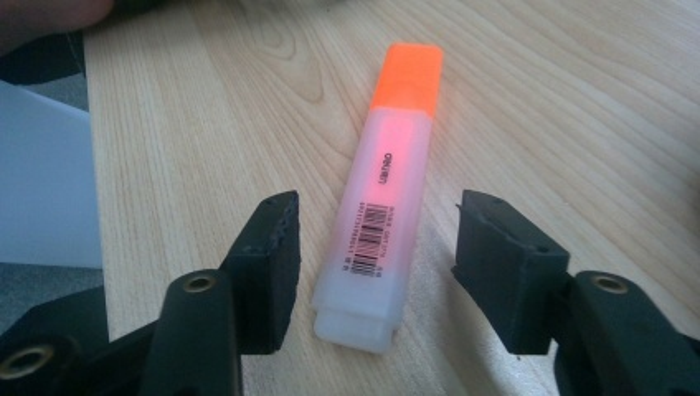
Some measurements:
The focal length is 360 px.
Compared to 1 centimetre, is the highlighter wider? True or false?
true

